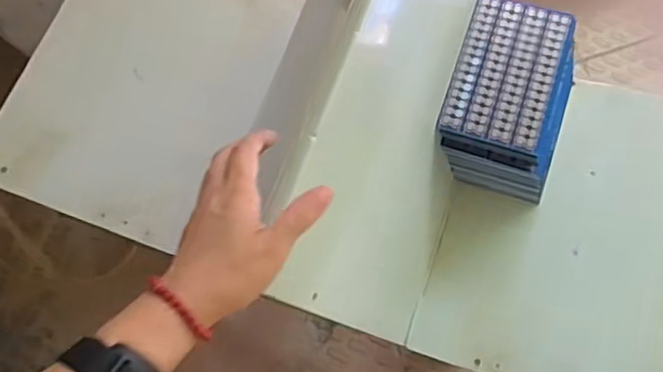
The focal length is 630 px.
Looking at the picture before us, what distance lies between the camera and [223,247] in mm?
403

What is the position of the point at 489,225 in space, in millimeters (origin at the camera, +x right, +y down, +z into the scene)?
(211, 51, 836)

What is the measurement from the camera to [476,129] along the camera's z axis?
70.8 centimetres

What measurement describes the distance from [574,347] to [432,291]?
18.4 centimetres

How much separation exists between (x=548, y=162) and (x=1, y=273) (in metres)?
1.143

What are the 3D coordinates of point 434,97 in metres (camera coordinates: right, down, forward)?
(0.116, -0.100, 0.700)

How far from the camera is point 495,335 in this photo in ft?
2.620

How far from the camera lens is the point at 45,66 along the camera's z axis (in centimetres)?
85.1

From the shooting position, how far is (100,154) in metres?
0.861

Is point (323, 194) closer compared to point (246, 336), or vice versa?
point (323, 194)

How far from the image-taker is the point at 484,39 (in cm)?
74.0

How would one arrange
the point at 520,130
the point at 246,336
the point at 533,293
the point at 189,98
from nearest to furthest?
1. the point at 520,130
2. the point at 533,293
3. the point at 189,98
4. the point at 246,336

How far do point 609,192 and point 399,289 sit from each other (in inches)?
11.87

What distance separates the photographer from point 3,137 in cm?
82.8

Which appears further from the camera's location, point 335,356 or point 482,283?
point 335,356

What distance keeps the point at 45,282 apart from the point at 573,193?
1026 millimetres

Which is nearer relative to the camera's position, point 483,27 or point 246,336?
point 483,27

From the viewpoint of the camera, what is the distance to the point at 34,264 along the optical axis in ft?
4.134

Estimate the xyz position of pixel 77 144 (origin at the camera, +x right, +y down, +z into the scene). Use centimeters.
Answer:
(-33.3, -5.7, 85.6)

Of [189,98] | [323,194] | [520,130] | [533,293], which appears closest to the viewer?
[323,194]

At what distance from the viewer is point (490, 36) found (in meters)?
0.741

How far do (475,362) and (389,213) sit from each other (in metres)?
0.249

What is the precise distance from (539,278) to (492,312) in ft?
0.245
